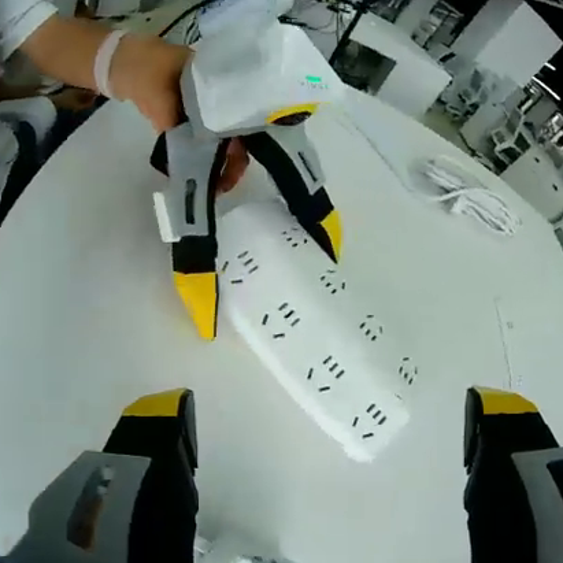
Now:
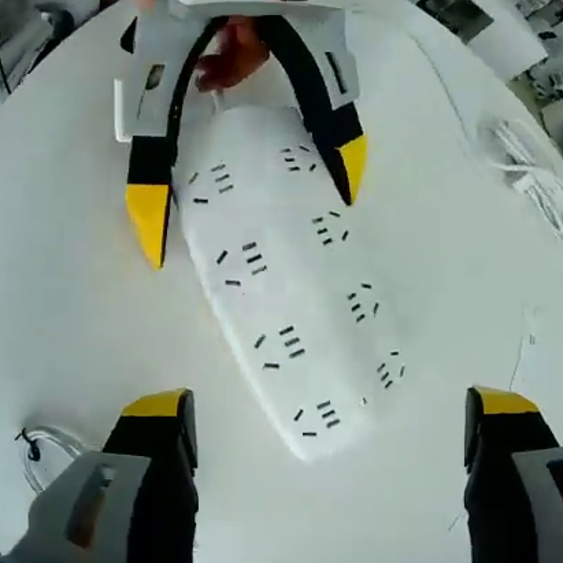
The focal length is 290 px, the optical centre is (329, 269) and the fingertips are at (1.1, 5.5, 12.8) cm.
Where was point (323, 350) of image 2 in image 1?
[356, 367]
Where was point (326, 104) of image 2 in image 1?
[305, 192]
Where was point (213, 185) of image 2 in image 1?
[242, 268]
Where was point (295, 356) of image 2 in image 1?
[339, 377]
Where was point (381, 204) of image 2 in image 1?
[357, 257]
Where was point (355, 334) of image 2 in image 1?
[374, 351]
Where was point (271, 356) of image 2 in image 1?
[322, 382]
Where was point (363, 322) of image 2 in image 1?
[376, 341]
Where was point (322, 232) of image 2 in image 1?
[328, 285]
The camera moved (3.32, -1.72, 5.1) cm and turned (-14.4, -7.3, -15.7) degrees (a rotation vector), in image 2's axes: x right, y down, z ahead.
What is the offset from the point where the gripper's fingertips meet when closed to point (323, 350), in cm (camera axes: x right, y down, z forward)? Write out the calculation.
Match in image 1: (356, 367)
Lens distortion: small
With the camera's turn undone = (356, 367) rotated by (14.4, 7.3, 15.7) degrees = (374, 301)
Disparity in x = 374 - 323 = 51 px
Pixels from centre = 374 - 329 = 45 px
Depth = (focal length * move right - pixels from centre * move ahead) / disparity = (290 * 3.32 - 45 * 5.1) / 51 = (962.8 - 229.5) / 51 = 733.3 / 51 = 14.4 cm
Right of the camera ~ -0.3 cm
Down from the camera ~ 4.2 cm
Offset = (right, down, depth) - fingertips = (-0.3, 4.2, 14.4) - (1.1, 5.5, 12.8) = (-1.4, -1.3, 1.6) cm
Between the fingers? no
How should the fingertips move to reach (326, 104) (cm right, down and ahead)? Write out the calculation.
Match in image 1: (305, 192)
Lens distortion: large, but it mostly cancels out here
With the camera's turn undone = (305, 192) rotated by (14.4, 7.3, 15.7) degrees = (376, 108)
Disparity in x = 376 - 326 = 50 px
Pixels from centre = 376 - 329 = 47 px
Depth = (focal length * move right - pixels from centre * move ahead) / disparity = (290 * 3.32 - 47 * 5.1) / 50 = (962.8 - 239.7) / 50 = 723.1 / 50 = 14.5 cm
Right of the camera ~ -0.2 cm
Down from the camera ~ -9.3 cm
Offset = (right, down, depth) - fingertips = (-0.2, -9.3, 14.5) - (1.1, 5.5, 12.8) = (-1.3, -14.8, 1.7) cm
Between the fingers? no
